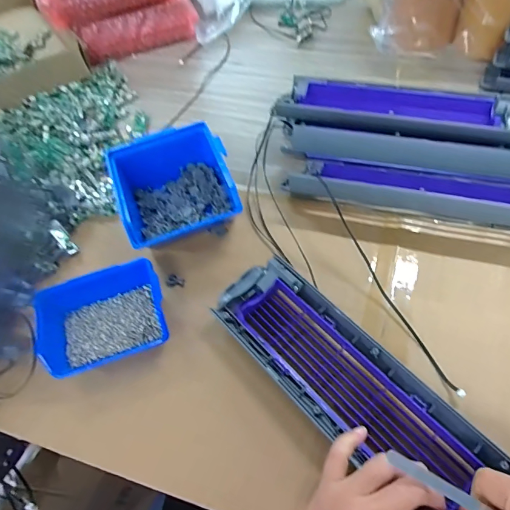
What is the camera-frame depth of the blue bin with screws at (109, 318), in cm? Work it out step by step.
Edges: (34, 341), (162, 296)
Actual span across the view ≈ 12.7 cm
Span in pixels = √((162 - 34)² + (341 - 296)²) = 136 px
Focal length ≈ 380 px
Distance from the camera = focal length · actual span / span in pixels = 380 · 12.7 / 136 = 35.5 cm
